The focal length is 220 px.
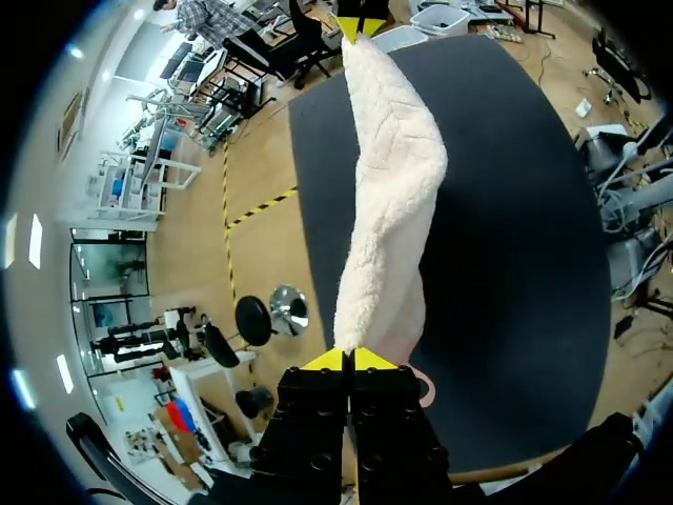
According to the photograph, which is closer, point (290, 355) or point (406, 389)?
point (406, 389)

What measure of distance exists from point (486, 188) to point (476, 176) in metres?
0.030

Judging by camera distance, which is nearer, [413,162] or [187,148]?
[413,162]

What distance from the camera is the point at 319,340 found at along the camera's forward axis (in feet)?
4.483

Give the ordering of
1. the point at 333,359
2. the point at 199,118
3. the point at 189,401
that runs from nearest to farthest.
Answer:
1. the point at 333,359
2. the point at 189,401
3. the point at 199,118

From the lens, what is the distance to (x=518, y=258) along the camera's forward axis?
0.318m

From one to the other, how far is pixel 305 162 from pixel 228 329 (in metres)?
1.880

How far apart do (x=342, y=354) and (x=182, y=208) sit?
3.159m

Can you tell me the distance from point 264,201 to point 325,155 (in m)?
1.244

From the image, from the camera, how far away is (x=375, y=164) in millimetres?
132

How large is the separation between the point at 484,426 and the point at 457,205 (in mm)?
486

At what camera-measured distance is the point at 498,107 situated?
30.9 centimetres

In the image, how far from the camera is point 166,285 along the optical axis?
2618 mm

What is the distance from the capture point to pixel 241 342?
5.660 ft

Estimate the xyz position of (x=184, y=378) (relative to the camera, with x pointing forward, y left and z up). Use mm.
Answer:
(1049, 1077, -793)

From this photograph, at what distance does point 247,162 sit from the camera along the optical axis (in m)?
1.691

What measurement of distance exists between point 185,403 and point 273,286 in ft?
3.947

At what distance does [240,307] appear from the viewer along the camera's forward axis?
3.926 feet

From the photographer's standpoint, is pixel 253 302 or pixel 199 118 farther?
pixel 199 118

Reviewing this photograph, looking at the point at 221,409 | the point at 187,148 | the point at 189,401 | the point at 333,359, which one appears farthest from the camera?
the point at 187,148

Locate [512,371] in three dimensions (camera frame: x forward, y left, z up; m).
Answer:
(0.308, -0.334, -0.223)

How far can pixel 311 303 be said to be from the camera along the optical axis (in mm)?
1391

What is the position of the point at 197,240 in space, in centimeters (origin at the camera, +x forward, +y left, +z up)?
(208.4, 164.5, 21.9)
